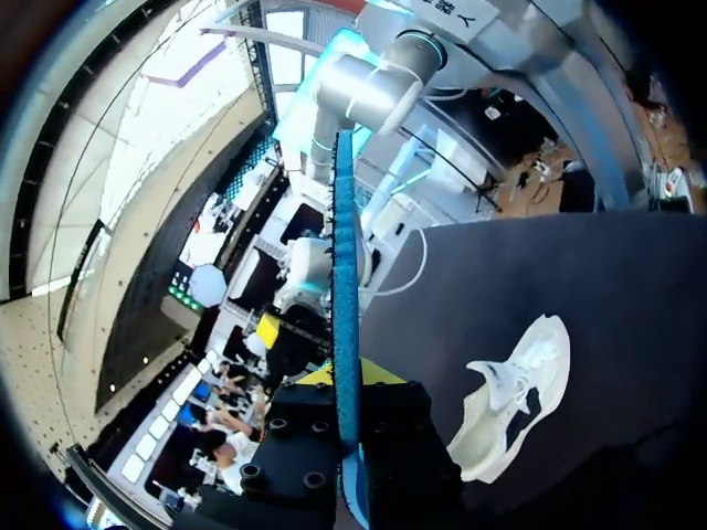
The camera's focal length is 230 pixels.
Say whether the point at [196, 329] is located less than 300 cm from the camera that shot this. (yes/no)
No

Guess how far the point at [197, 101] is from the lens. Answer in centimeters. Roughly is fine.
About 296 cm

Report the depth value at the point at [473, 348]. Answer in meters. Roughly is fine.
About 0.43 m

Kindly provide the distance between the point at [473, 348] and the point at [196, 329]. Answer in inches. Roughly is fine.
About 314 in

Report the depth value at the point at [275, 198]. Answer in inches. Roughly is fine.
About 254 in

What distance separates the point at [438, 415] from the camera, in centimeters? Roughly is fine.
About 40 cm

